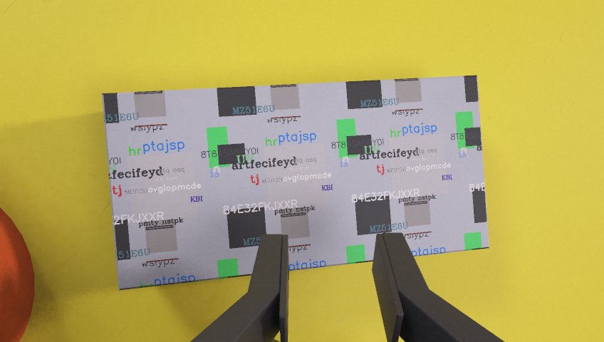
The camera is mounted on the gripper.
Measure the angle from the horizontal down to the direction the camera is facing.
82 degrees
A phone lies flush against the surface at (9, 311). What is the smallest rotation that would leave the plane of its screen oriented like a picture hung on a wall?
0 degrees
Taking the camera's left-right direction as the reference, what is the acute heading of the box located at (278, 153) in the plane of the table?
4 degrees
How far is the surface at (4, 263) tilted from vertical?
0 degrees
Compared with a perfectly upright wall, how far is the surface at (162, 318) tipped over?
90 degrees
